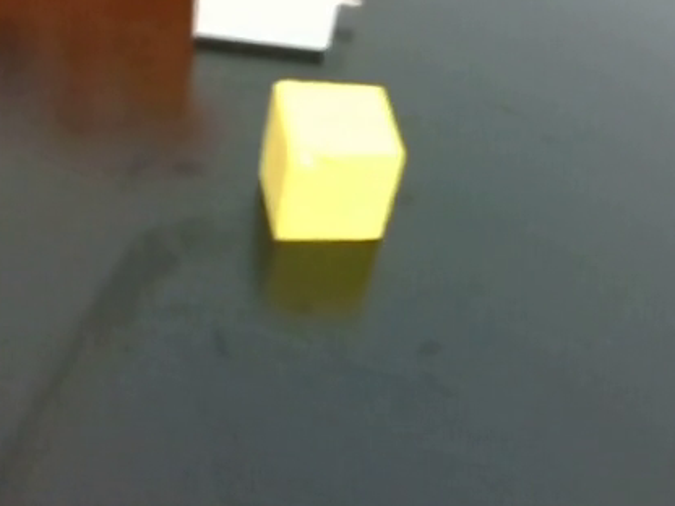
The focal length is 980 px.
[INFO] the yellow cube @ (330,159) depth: 29 cm
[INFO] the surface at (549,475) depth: 26 cm
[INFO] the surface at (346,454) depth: 26 cm
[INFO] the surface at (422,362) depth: 28 cm
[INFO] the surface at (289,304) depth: 29 cm
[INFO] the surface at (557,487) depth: 26 cm
